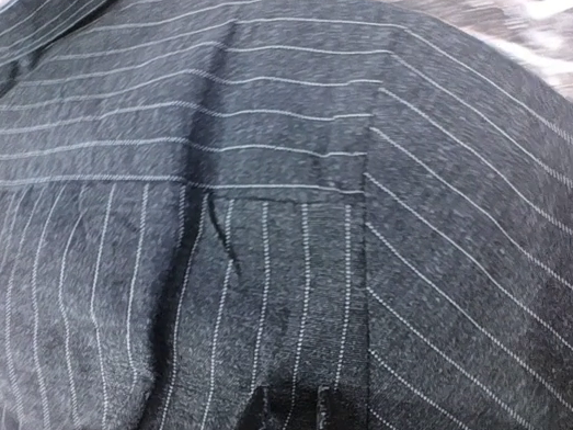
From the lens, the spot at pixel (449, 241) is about 9.6 centimetres away.
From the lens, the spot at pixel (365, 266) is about 10.0 centimetres away.
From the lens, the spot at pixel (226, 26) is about 12.8 centimetres away.
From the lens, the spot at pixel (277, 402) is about 8.5 centimetres away.
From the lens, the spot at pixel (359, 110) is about 10.8 centimetres away.
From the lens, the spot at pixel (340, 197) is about 10.6 centimetres away.
